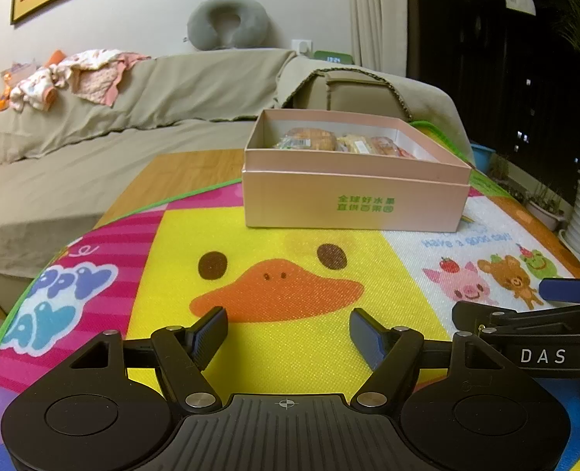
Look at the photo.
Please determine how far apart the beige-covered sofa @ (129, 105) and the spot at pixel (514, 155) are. roughly 269.8 centimeters
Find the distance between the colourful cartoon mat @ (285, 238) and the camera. roughly 23.1 centimeters
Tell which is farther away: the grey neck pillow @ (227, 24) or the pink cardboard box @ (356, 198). the grey neck pillow
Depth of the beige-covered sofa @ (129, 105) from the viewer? roughly 87.9 centimeters
